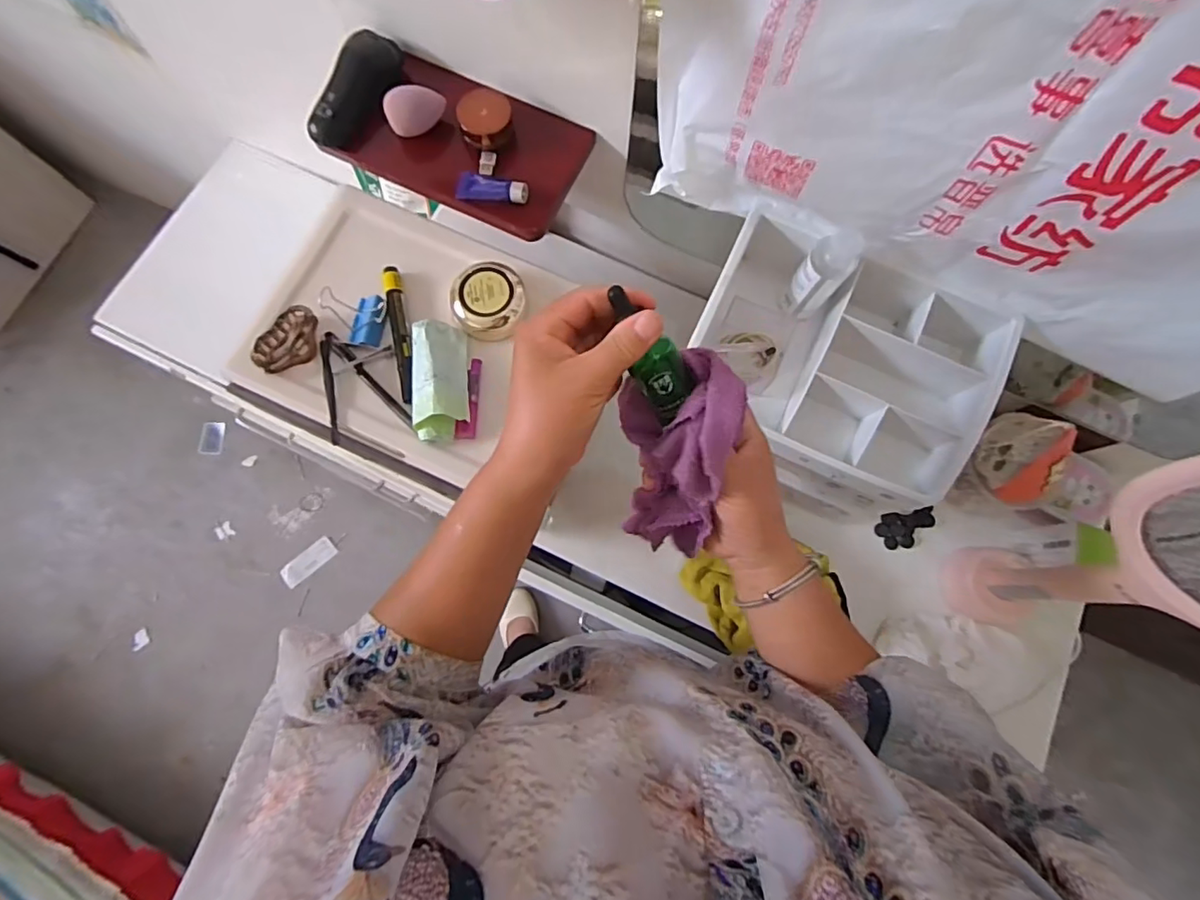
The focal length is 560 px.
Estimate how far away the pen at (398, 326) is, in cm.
52.8
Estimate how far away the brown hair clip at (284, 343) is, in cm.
52.2
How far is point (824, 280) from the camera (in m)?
0.510
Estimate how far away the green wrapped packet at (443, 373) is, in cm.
51.1
